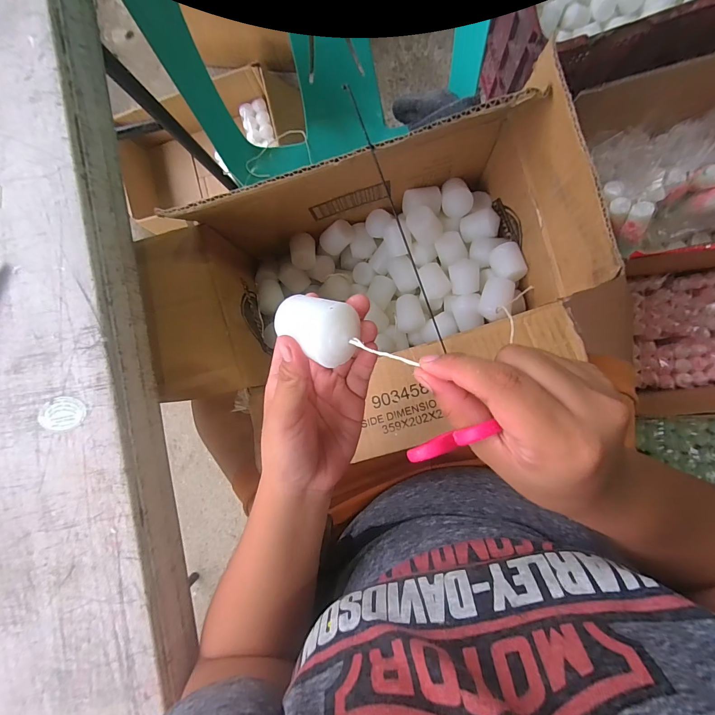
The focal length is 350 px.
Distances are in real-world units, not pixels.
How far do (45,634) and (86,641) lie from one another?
0.035 meters

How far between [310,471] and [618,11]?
102.1 centimetres

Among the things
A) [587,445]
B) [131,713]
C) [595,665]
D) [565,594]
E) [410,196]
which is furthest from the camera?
[410,196]

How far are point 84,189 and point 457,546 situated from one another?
415 millimetres

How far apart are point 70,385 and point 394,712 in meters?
0.309

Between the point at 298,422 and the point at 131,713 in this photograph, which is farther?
the point at 131,713

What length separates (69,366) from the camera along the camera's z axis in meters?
0.276

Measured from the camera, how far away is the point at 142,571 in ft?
0.896

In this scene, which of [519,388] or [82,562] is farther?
[82,562]

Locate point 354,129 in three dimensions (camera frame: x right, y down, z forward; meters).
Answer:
(-0.005, -0.387, 0.591)

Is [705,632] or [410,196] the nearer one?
[705,632]

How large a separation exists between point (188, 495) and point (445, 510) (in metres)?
0.977

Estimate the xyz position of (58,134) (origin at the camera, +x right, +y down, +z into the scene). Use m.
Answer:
(-0.238, -0.177, 0.278)

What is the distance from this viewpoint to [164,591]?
11.26 inches

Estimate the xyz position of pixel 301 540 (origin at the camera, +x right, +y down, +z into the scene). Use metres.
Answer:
(-0.043, 0.141, 0.268)

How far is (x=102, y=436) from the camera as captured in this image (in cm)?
27.5

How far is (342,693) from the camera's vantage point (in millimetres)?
190

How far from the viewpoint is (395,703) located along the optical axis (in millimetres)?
178

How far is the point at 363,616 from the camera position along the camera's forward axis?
226 mm

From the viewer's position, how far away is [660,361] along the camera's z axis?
749 mm

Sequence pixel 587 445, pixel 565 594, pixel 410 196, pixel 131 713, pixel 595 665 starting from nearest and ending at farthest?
1. pixel 587 445
2. pixel 595 665
3. pixel 565 594
4. pixel 131 713
5. pixel 410 196

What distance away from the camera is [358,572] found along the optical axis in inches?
12.57

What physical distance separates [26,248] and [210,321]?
0.519 feet
